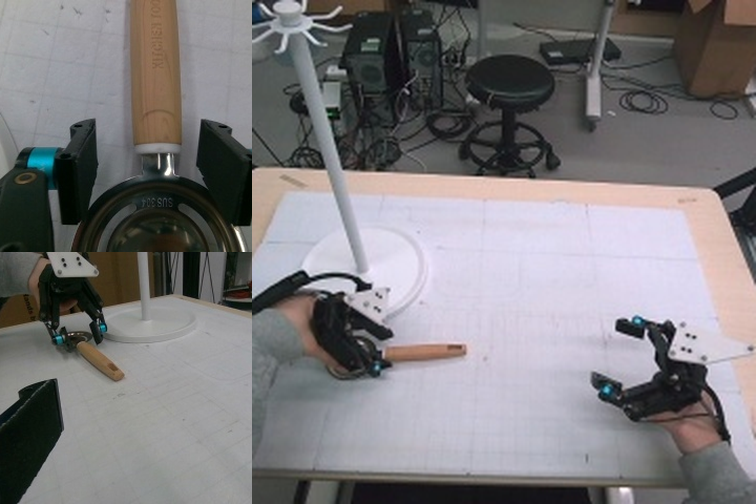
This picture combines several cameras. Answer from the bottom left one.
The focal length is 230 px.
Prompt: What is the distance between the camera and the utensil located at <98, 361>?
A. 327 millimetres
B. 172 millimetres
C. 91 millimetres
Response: A

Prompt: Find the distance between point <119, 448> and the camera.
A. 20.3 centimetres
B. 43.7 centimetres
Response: A

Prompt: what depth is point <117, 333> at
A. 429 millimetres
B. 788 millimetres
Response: A

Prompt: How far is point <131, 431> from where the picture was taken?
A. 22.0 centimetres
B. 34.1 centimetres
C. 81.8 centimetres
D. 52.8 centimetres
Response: A

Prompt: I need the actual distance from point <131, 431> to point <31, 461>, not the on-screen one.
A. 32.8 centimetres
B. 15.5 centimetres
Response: B

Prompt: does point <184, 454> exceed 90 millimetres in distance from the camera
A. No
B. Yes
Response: B

